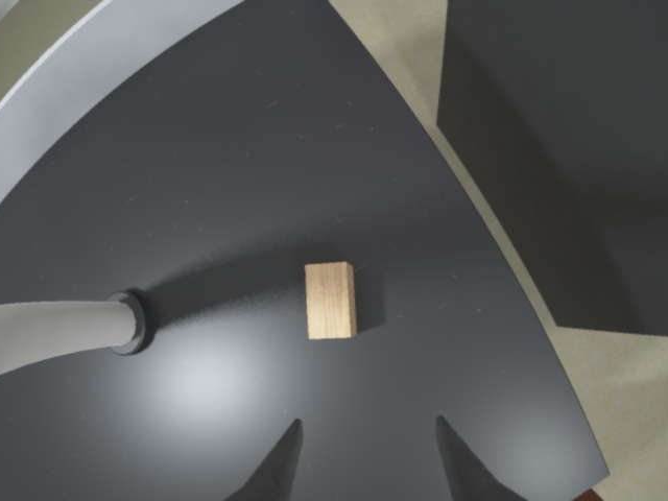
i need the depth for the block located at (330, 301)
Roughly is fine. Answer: 39 cm.
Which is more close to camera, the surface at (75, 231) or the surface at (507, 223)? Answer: The surface at (75, 231).
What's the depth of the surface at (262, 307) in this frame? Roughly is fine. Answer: 45 cm.
